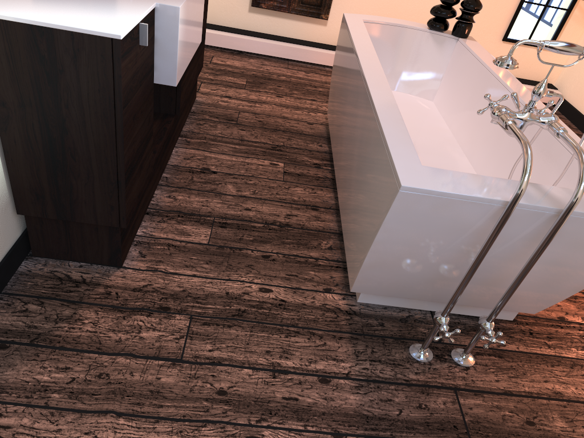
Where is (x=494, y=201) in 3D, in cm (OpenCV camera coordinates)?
(55, -10, 137)

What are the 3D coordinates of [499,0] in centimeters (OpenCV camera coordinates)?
(174, -199, 422)

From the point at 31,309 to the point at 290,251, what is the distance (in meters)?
1.00

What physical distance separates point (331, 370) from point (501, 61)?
3.50ft

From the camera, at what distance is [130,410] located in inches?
56.8

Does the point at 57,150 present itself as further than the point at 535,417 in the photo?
No

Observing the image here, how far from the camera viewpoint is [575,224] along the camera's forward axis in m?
1.43

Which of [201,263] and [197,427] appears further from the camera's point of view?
[201,263]

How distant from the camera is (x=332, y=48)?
172 inches

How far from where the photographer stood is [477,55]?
8.91ft

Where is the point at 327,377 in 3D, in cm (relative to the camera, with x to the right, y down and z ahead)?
(11, 45, 165)

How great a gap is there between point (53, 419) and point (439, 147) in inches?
81.4

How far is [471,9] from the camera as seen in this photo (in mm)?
2893

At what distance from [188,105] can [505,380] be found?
7.37 ft

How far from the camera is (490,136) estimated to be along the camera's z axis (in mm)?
2383

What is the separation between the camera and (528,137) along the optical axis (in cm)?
207

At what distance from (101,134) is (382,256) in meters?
0.94

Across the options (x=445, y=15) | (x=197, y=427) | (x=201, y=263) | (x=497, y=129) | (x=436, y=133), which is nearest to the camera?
(x=197, y=427)

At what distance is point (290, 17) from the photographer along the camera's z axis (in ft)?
14.2

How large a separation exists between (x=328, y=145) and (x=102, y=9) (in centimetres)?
177

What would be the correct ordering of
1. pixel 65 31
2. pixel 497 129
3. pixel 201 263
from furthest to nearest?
pixel 497 129
pixel 201 263
pixel 65 31

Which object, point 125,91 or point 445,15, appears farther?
point 445,15

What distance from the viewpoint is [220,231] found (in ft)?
7.14
